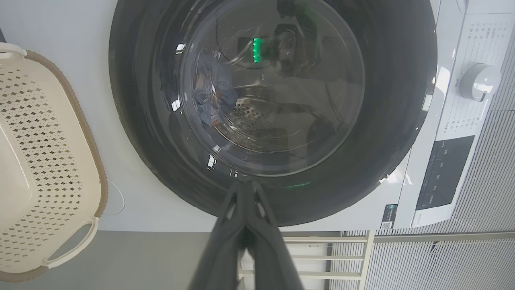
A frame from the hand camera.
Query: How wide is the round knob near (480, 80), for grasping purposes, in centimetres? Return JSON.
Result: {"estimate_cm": 5.4}
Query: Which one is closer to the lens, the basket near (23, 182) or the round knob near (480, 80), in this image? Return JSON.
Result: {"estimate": "round knob"}
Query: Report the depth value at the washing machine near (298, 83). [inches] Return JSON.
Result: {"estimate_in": 14.7}
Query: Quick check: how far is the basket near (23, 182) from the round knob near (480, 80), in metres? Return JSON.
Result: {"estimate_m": 0.786}
